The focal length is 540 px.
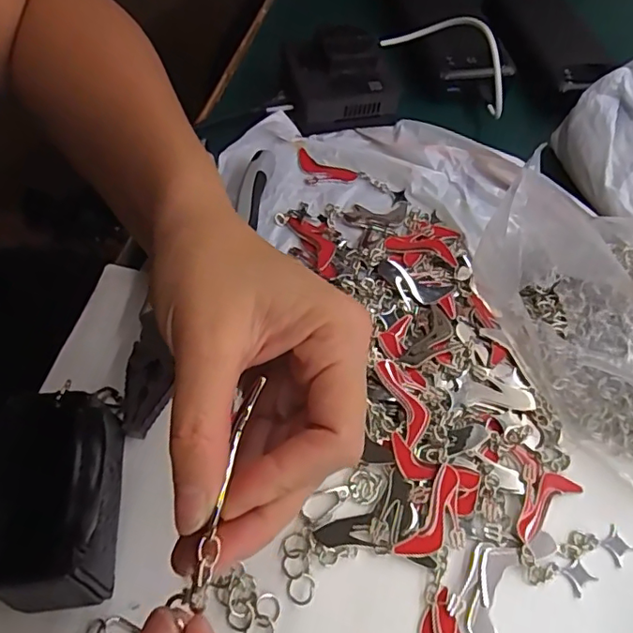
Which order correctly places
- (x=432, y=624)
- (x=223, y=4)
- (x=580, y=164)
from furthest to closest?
(x=223, y=4) > (x=580, y=164) > (x=432, y=624)

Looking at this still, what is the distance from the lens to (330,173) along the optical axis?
1.234 ft

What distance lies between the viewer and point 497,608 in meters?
0.25

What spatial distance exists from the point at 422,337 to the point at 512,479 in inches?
3.43

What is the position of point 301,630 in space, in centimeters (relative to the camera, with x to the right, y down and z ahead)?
(-0.6, 13.4, 24.2)

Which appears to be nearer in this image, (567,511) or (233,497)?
(233,497)

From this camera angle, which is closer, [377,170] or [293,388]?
[293,388]

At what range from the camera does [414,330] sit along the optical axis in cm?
31.2

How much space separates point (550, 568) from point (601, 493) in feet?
0.16

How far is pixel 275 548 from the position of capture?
0.846 feet

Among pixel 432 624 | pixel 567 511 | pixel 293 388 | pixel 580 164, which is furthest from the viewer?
pixel 580 164

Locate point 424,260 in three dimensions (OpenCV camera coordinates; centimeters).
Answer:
(6.9, -3.6, 34.0)

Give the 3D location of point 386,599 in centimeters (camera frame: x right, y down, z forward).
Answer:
(3.2, 12.6, 25.0)

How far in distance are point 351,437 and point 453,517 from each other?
0.12 metres

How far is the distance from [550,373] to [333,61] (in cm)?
25.1

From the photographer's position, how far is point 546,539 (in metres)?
0.26

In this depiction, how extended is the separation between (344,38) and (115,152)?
0.21 metres

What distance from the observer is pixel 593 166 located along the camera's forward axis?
0.36 m

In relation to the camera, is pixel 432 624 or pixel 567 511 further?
pixel 567 511

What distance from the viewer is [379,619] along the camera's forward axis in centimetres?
24.6

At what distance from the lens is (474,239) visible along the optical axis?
34.9cm

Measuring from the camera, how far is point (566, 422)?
0.29 meters

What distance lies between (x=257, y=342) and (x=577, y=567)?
0.20 meters
